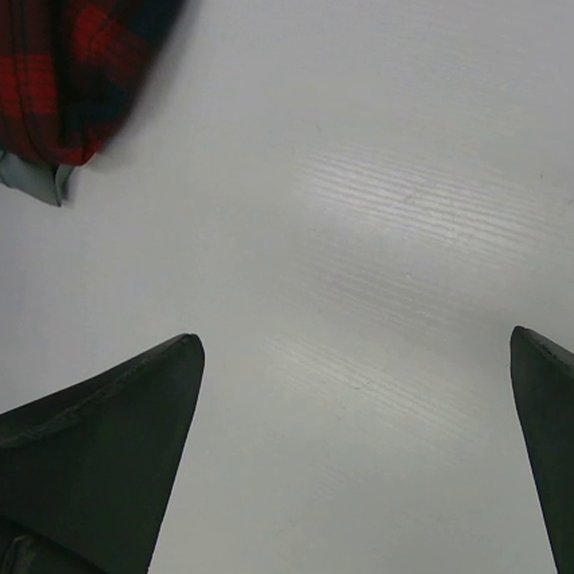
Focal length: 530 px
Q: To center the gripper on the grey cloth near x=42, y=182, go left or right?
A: From what I can see, left.
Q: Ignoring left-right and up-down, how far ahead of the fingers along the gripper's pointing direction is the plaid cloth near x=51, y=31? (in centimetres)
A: Estimated 27.3cm.
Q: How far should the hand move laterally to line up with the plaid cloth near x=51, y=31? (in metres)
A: Close to 0.208m to the left.
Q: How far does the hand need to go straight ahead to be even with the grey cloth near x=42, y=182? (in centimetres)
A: That'd be 23.9cm.
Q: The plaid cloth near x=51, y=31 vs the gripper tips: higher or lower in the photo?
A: In the photo, the plaid cloth near x=51, y=31 appears higher than the gripper tips.
